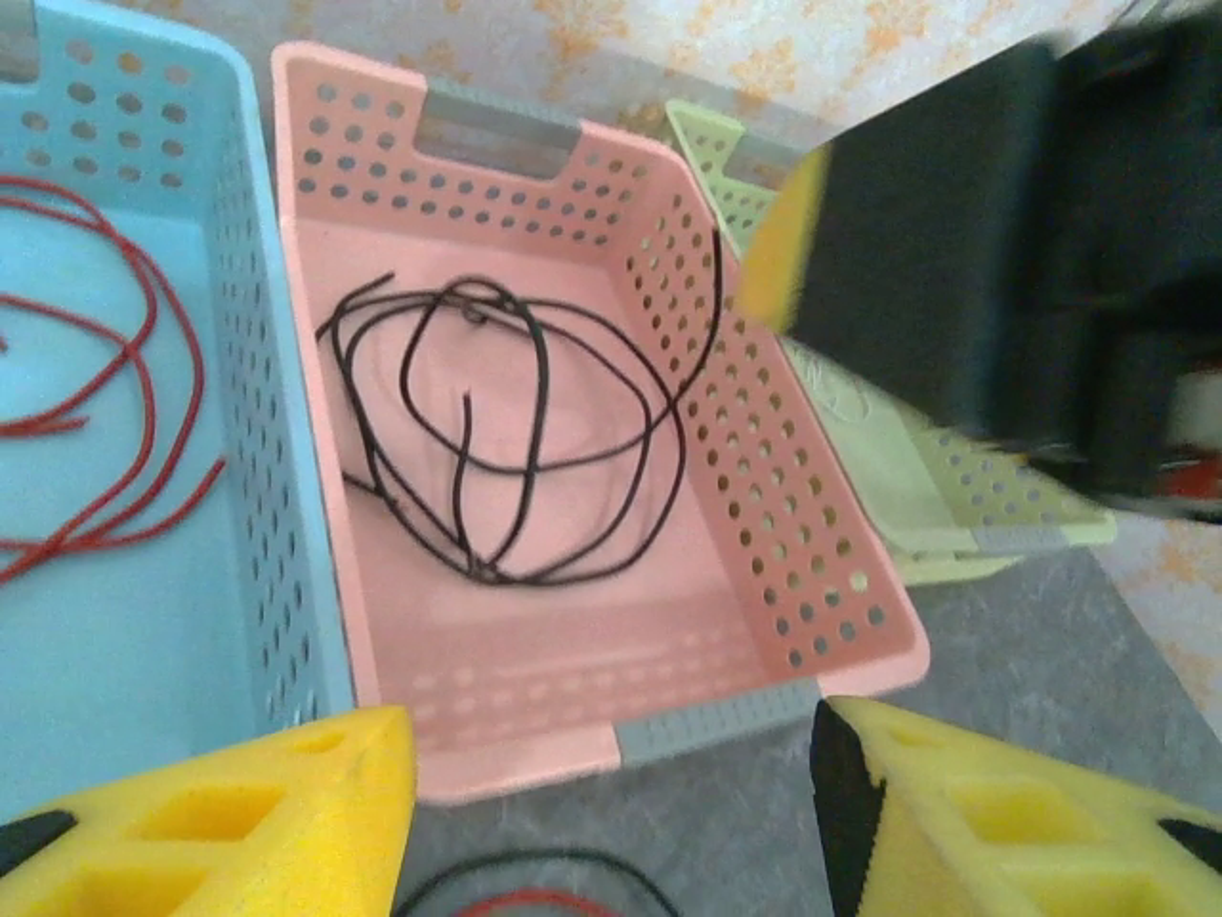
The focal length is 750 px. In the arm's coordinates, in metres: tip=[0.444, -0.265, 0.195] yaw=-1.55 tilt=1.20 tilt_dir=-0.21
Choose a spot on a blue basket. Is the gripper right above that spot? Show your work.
Blue basket: pixel (193, 640)
Going straight down, the gripper lands: below the image
Gap right in the image ≈ -0.055 m
Gap up in the image ≈ 0.074 m
Image right, in the arm's axes = (cos(yaw), sin(yaw)) = (cos(-1.55), sin(-1.55)) = (0.021, -1.000)
Image up, in the arm's axes = (-sin(yaw), cos(yaw)) = (1.000, 0.021)
Move = gap right × image right + gap up × image up = -0.055 × (0.021, -1.000) + 0.074 × (1.000, 0.021) = (0.073, 0.057) m
New position = tip + move = (0.444, -0.265) + (0.073, 0.057) = (0.517, -0.208) m
Distance to move = √(0.073² + 0.057²) = 0.093 m
Lined up (within 0.02 m)? 0.093 ≥ 0.02, so no
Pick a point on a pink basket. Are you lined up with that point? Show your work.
Pink basket: pixel (766, 600)
Going straight down, the gripper lands: below the image
Gap right in the image ≈ 0.166 m
Gap up in the image ≈ 0.137 m
Image right, in the arm's axes = (cos(yaw), sin(yaw)) = (cos(-1.55), sin(-1.55)) = (0.021, -1.000)
Image up, in the arm's axes = (-sin(yaw), cos(yaw)) = (1.000, 0.021)
Move = gap right × image right + gap up × image up = 0.166 × (0.021, -1.000) + 0.137 × (1.000, 0.021) = (0.140, -0.163) m
New position = tip + move = (0.444, -0.265) + (0.140, -0.163) = (0.584, -0.428) m
Distance to move = √(0.140² + (-0.163)²) = 0.215 m
Lined up (within 0.02 m)? 0.215 ≥ 0.02, so no
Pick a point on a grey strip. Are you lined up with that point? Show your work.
Grey strip: pixel (659, 736)
Going straight down, the gripper lands: below the image
Gap right in the image ≈ 0.067 m
Gap up in the image ≈ 0.040 m
Image right, in the arm's axes = (cos(yaw), sin(yaw)) = (cos(-1.55), sin(-1.55)) = (0.021, -1.000)
Image up, in the arm's axes = (-sin(yaw), cos(yaw)) = (1.000, 0.021)
Move = gap right × image right + gap up × image up = 0.067 × (0.021, -1.000) + 0.040 × (1.000, 0.021) = (0.041, -0.066) m
New position = tip + move = (0.444, -0.265) + (0.041, -0.066) = (0.485, -0.331) m
Distance to move = √(0.041² + (-0.066)²) = 0.078 m
Lined up (within 0.02 m)? 0.078 ≥ 0.02, so no
